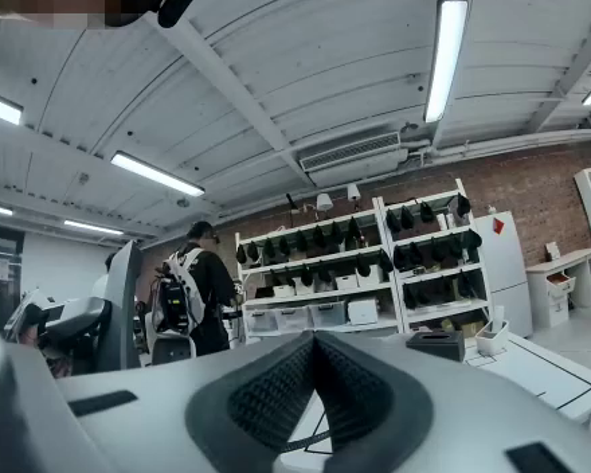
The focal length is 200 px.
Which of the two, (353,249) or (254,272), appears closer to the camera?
(353,249)

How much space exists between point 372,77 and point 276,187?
252.4cm

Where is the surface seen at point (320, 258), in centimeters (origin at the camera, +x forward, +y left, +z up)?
(250.4, -30.8, -27.7)

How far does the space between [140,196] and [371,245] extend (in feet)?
13.590

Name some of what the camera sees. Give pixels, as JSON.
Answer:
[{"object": "tabletop", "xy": [555, 375]}]

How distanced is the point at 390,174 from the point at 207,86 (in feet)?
8.683

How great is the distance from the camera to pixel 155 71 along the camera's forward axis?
1296 mm

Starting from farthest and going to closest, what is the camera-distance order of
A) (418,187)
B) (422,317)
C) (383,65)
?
(418,187) > (422,317) > (383,65)

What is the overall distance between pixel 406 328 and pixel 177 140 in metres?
3.481

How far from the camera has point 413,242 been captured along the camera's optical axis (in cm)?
203.5

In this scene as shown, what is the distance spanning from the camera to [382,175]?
2896 mm

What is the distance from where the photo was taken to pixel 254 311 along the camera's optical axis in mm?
2764

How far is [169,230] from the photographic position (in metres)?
5.041

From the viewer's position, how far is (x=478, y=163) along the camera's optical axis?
236.5 centimetres

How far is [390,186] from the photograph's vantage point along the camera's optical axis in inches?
115.86

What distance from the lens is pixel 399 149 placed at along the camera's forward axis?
2368 millimetres

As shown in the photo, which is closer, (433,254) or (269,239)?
(433,254)

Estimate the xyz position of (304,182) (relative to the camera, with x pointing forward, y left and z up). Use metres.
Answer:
(3.579, -0.149, 0.981)
